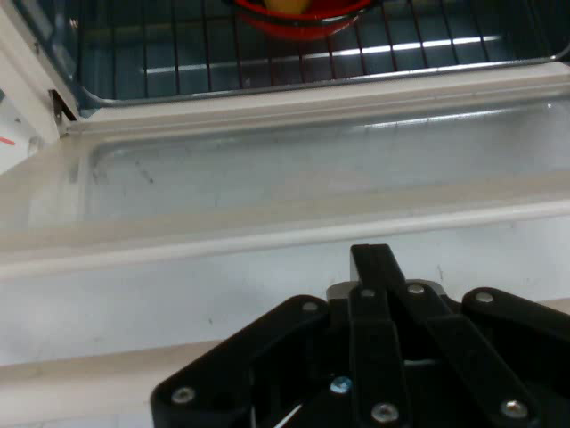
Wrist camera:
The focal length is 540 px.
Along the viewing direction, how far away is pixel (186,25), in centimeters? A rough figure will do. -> 43cm.
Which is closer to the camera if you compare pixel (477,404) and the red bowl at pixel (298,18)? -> Pixel (477,404).
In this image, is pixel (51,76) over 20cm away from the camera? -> Yes.
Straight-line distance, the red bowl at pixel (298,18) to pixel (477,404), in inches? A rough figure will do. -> 13in.
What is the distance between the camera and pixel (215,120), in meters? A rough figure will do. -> 0.40m.
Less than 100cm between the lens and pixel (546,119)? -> Yes.
